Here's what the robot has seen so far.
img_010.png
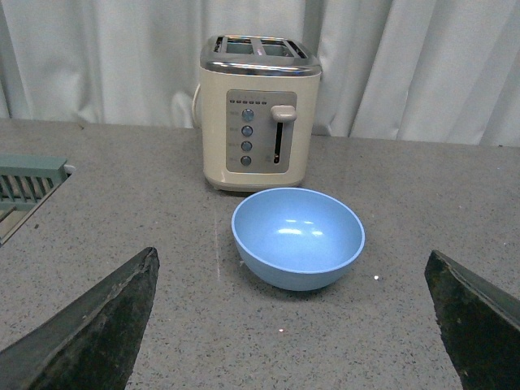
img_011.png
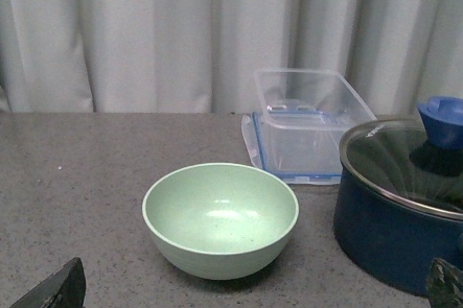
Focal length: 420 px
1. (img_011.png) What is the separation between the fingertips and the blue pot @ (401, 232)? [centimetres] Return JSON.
{"result_cm": 27.2}
